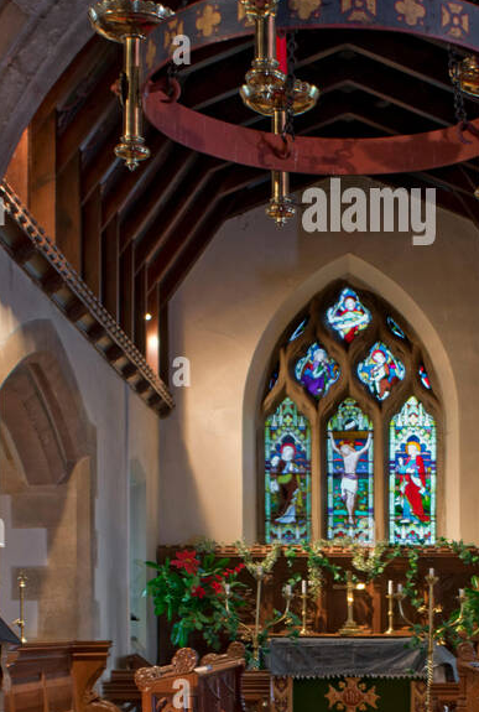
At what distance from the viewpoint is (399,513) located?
15185 millimetres

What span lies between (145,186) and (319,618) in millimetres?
3982

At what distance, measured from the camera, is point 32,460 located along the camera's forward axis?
10898 mm

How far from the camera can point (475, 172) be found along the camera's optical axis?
13492 mm

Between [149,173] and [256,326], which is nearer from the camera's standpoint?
[149,173]

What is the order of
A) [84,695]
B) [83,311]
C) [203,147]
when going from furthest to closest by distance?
[83,311]
[84,695]
[203,147]

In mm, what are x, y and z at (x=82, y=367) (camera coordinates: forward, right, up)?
(10903, -1044, -70)

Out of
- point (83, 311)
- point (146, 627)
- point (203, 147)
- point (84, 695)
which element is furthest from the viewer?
point (146, 627)

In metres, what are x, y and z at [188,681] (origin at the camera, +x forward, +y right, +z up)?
(6.21, -0.19, -1.23)

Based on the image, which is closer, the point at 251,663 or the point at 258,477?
the point at 251,663

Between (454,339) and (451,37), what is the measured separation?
431 inches

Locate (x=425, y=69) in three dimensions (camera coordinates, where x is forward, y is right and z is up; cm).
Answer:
(1105, 128, 198)

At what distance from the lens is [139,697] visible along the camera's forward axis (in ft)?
32.6

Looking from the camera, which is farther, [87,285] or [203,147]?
[87,285]

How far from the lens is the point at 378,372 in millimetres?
15473

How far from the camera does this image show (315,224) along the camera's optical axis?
1450 centimetres

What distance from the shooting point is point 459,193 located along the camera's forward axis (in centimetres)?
1437

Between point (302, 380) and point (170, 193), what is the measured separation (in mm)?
3227

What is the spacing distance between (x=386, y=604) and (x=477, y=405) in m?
2.21

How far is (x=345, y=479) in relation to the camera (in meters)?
15.3

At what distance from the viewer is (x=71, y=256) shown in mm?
10459

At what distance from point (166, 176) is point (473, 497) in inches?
176

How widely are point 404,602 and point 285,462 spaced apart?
2190 mm
